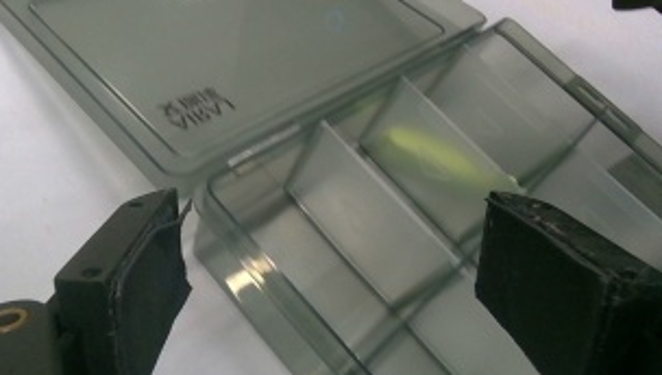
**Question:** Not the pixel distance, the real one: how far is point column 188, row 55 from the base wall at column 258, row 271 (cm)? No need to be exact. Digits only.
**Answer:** 13

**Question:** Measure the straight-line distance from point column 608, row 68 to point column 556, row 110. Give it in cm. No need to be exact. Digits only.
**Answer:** 14

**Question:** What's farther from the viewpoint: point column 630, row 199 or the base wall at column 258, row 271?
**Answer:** point column 630, row 199

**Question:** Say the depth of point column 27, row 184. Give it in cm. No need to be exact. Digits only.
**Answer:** 15

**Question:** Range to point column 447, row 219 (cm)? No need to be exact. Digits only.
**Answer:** 21

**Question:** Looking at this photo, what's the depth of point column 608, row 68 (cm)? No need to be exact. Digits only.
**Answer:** 35

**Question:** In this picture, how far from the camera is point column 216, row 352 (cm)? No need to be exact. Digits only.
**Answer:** 15

